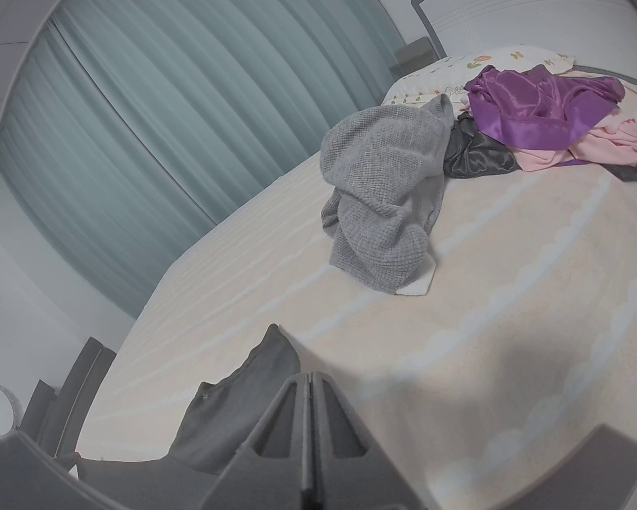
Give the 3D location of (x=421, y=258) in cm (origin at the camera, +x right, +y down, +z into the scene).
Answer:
(8.0, 0.2, 15.5)

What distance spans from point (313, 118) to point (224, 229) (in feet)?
2.803

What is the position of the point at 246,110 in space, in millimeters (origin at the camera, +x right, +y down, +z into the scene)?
(-410, -855, 1064)

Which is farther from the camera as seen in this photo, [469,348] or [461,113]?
[461,113]

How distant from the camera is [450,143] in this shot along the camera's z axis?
0.242m

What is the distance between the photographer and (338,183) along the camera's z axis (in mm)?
210

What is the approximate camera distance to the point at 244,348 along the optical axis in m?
0.234

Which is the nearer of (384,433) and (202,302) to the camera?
(384,433)

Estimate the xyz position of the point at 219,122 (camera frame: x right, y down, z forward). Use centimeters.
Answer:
(-57.6, -80.2, 106.4)

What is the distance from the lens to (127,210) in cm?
120.0

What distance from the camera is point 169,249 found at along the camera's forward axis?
141.6cm

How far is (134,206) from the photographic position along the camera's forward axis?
119.8 centimetres

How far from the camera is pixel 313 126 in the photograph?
1179mm

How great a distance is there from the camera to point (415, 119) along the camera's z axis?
8.66 inches

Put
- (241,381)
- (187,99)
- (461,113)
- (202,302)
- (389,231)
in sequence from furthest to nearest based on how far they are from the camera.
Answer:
(187,99) > (202,302) > (461,113) > (241,381) > (389,231)

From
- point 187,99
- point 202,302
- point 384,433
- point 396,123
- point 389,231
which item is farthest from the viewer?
point 187,99

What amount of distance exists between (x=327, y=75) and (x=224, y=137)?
0.716 m

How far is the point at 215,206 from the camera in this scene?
131.5cm

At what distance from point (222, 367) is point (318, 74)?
4.742 ft

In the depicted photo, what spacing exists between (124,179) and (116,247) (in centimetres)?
62.5

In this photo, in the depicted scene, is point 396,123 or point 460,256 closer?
point 460,256

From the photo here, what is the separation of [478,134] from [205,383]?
18.09 inches

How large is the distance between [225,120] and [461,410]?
1464 mm
